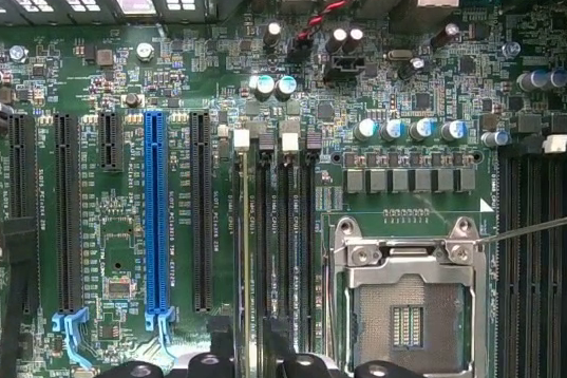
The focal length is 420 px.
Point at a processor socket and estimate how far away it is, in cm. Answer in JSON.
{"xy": [408, 314], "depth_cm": 19.4}
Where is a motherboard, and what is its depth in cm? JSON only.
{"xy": [125, 101], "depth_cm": 19.2}
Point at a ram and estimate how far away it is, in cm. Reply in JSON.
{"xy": [247, 261], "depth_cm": 19.3}
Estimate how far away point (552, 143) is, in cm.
17.5
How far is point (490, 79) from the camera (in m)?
0.19
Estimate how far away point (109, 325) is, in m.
0.20
